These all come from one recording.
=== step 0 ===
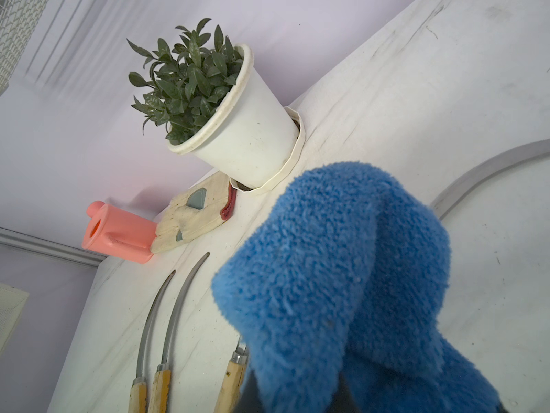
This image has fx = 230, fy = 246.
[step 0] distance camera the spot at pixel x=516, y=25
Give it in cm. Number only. 22.4
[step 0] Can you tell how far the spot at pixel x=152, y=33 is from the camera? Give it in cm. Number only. 37.6
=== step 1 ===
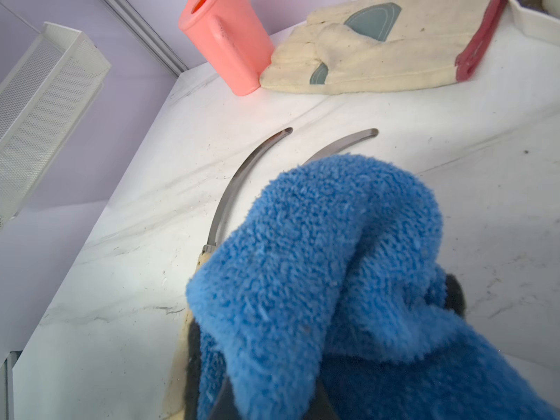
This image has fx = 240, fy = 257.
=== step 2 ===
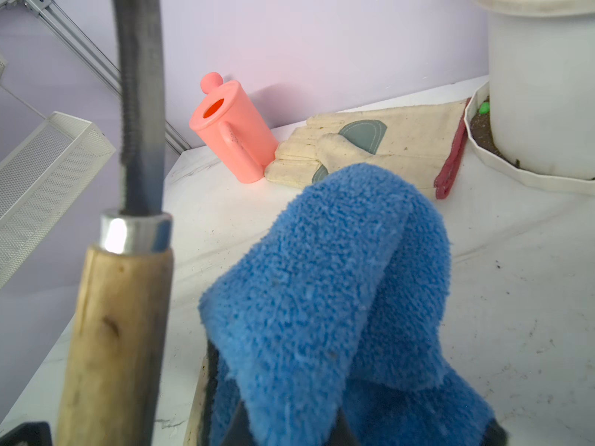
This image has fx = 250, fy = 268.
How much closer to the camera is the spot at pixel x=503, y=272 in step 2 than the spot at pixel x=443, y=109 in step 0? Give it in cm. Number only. 4.6
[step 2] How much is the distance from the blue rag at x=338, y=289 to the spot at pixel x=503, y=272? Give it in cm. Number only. 19.1
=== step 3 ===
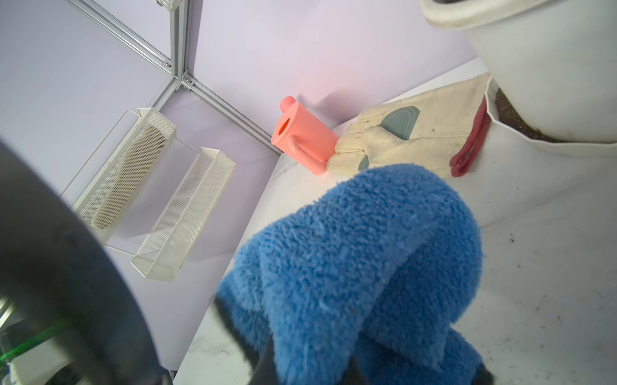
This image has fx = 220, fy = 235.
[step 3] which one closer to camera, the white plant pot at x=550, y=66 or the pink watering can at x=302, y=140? white plant pot
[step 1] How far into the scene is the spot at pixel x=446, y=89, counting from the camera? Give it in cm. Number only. 20.1
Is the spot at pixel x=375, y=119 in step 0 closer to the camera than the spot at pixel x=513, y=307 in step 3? no
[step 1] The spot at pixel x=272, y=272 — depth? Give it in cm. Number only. 6.3
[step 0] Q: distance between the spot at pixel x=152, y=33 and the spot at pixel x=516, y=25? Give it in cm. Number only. 48.3
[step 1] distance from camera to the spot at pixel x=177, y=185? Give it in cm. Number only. 37.8
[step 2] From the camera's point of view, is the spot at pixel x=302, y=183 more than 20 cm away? yes
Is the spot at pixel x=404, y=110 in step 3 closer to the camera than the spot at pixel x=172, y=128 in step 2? yes
